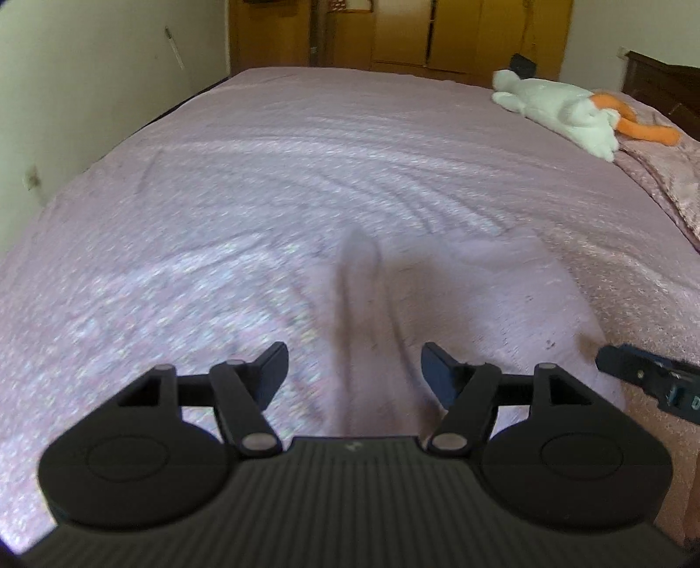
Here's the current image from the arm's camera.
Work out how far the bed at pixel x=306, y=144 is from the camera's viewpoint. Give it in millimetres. 527 millimetres
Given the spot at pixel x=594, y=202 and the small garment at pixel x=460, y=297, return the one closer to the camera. the small garment at pixel x=460, y=297
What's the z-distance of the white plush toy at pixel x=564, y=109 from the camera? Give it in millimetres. 785 millimetres
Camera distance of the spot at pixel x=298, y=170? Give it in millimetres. 471 millimetres
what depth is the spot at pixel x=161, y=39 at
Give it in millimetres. 1534 millimetres
